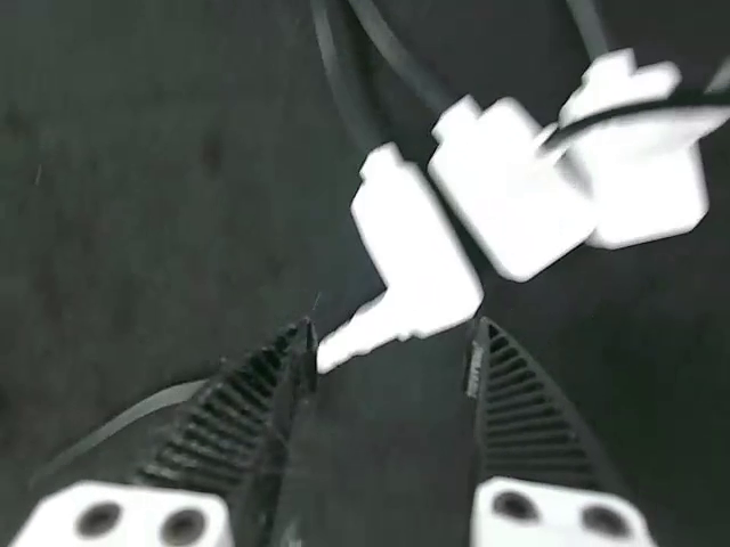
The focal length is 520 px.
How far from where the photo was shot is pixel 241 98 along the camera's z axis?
0.566 ft

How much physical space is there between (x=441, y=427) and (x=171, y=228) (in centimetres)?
12.1

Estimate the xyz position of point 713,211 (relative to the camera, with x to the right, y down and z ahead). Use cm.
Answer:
(11.8, -1.8, 17.3)

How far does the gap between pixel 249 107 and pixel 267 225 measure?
39 millimetres

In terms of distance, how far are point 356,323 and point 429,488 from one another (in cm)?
7.5

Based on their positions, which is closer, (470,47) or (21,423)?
(470,47)

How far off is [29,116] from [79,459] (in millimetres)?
128

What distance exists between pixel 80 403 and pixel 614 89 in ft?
0.701

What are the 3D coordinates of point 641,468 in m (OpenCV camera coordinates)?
(0.105, 0.075, 0.192)

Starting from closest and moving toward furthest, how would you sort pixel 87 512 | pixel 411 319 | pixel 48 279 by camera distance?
1. pixel 87 512
2. pixel 411 319
3. pixel 48 279

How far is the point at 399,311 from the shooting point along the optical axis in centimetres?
16.5

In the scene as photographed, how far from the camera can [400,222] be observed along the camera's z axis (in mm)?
158

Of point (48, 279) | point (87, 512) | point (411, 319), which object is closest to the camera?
point (87, 512)

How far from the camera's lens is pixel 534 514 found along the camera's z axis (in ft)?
0.242

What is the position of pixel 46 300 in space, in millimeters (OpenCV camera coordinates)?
(-112, 12, 187)

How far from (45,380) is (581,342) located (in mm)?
197

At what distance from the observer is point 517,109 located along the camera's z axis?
15.8cm

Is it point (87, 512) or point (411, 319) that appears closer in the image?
point (87, 512)

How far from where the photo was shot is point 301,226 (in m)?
0.179

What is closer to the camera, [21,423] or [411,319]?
[411,319]

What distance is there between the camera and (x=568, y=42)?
0.167m

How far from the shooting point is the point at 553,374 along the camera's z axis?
0.614 ft

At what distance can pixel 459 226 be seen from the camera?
17.8cm
